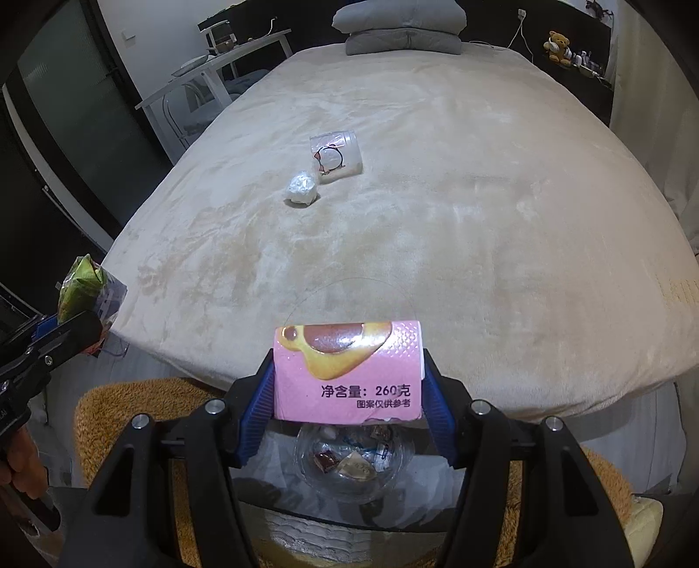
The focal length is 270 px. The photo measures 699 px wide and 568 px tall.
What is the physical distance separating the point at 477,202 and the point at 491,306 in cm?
15.8

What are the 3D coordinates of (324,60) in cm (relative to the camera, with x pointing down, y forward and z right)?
(-116.2, 98.0, -10.7)

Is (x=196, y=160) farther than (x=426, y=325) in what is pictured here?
Yes

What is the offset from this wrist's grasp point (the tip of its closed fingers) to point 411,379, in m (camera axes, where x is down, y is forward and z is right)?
(-0.002, -0.031, 0.024)

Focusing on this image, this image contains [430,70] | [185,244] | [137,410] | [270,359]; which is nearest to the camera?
[270,359]

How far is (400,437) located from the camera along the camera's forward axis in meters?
0.498

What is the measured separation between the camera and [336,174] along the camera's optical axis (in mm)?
409

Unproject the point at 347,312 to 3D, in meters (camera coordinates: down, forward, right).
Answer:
(0.025, 0.303, 0.002)

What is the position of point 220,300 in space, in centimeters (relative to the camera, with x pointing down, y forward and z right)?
(1.4, 34.2, -17.2)

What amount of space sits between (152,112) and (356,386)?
1.699 meters

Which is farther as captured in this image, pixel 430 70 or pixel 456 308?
pixel 430 70

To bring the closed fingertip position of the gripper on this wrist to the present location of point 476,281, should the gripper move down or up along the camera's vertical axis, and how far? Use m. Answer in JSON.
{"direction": "up", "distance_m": 0.047}

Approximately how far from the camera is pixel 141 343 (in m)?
0.355

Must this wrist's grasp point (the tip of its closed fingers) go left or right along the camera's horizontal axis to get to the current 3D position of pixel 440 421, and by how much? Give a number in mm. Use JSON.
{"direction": "right", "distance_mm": 30}

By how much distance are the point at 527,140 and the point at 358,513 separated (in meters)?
0.980

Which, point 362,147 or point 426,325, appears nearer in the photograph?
point 426,325

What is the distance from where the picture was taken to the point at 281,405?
101 millimetres

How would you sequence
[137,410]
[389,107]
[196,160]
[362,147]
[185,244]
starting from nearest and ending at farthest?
1. [137,410]
2. [185,244]
3. [362,147]
4. [389,107]
5. [196,160]

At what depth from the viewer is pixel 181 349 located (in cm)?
33.4

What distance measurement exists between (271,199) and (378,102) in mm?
404

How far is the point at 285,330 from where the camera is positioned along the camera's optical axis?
0.109 meters

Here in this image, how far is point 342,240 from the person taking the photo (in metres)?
0.335

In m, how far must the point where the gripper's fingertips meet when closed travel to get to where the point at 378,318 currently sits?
0.168

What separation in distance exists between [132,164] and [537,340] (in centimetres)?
183.9

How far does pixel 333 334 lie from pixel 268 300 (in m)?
0.242

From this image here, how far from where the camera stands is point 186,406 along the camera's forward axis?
0.383 metres

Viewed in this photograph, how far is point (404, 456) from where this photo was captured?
0.491m
